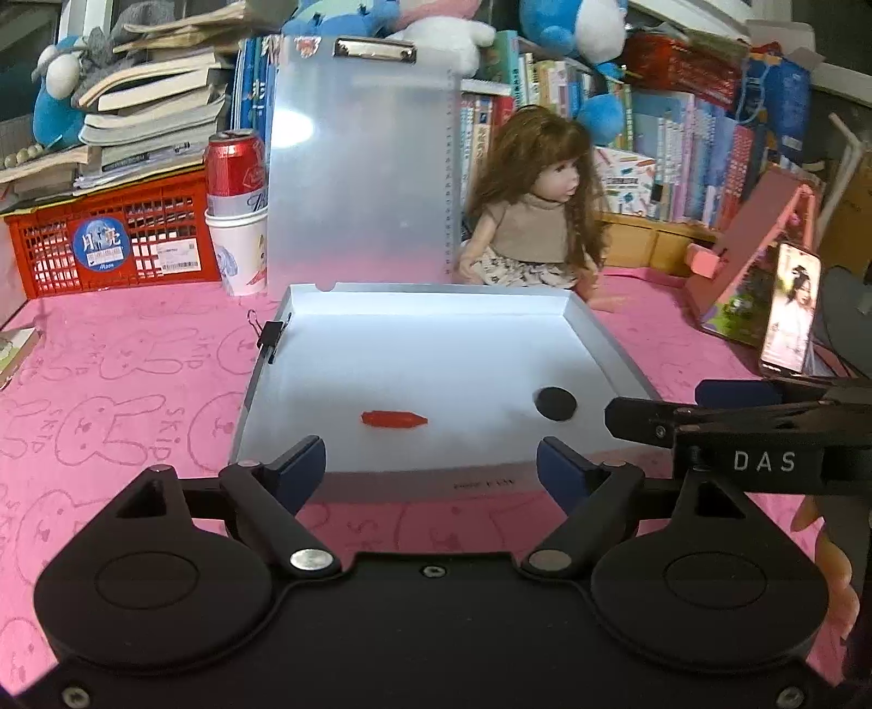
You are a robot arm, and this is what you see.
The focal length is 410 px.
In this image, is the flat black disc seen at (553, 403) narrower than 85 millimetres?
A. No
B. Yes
B
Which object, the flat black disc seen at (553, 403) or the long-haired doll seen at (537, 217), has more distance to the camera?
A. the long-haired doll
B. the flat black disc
A
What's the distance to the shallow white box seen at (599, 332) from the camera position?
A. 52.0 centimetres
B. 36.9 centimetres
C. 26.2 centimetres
B
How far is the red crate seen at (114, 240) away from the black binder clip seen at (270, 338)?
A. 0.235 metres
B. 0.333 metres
B
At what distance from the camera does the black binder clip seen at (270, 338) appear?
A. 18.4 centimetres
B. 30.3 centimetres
B
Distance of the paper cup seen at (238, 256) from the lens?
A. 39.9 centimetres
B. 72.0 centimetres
A
